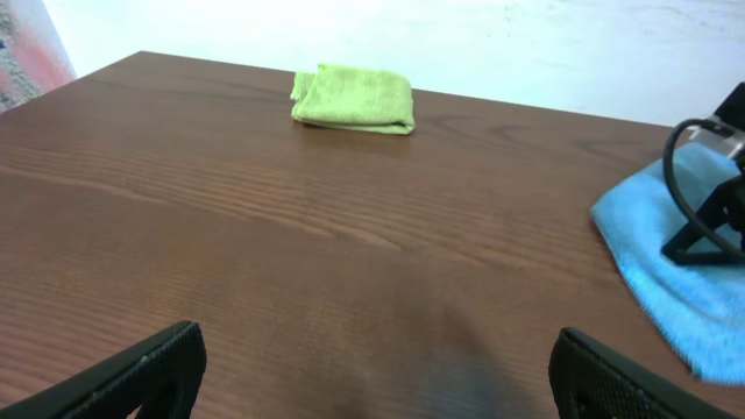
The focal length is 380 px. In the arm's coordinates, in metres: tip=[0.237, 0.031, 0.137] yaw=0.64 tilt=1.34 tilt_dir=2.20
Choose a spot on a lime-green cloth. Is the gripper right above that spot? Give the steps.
Lime-green cloth: at (350, 98)
Going straight down, the gripper lands: below the picture
Error right in the picture: about -0.024 m
Error up in the picture: about 0.402 m
Picture right, in the arm's axes = (cos(yaw), sin(yaw)) = (cos(0.64), sin(0.64)) = (0.802, 0.597)
Picture up, in the arm's axes = (-sin(yaw), cos(yaw)) = (-0.597, 0.802)
Move = error right * picture right + error up * picture up = -0.024 * (0.802, 0.597) + 0.402 * (-0.597, 0.802) = (-0.259, 0.308) m
Target = tip + move = (0.237, 0.031) + (-0.259, 0.308) = (-0.022, 0.339) m
Distance to move = sqrt((-0.259)^2 + 0.308^2) = 0.402 m
Lined up (within 0.02 m)? 0.402 >= 0.02, so no
